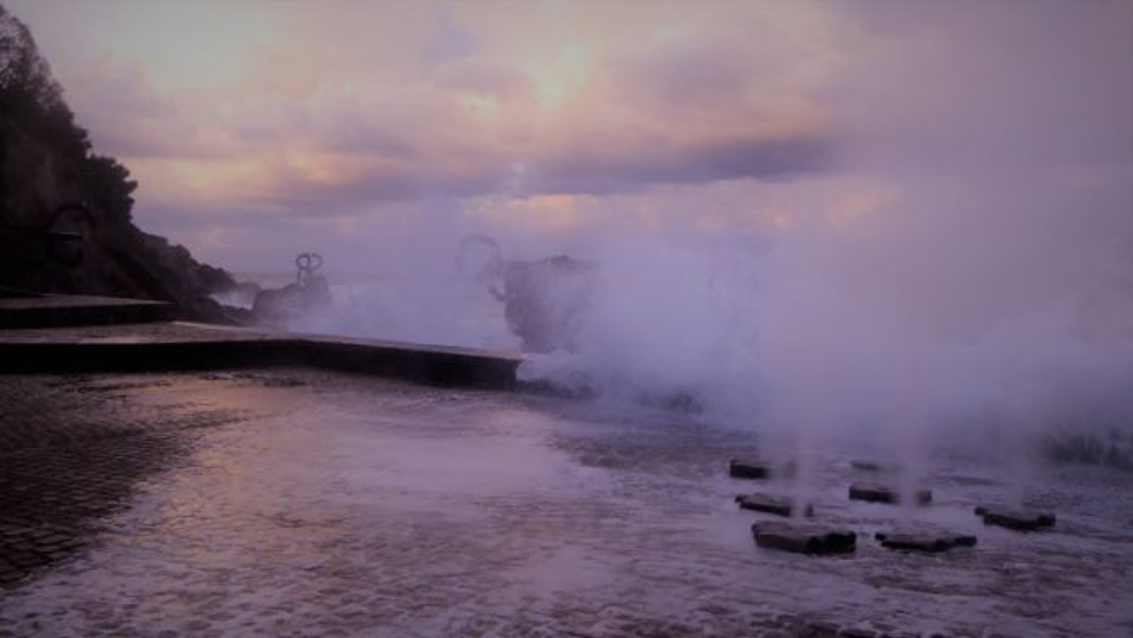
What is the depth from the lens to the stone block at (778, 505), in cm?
492.6
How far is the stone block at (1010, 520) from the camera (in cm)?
478.1
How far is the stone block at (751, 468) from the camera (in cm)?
586.9
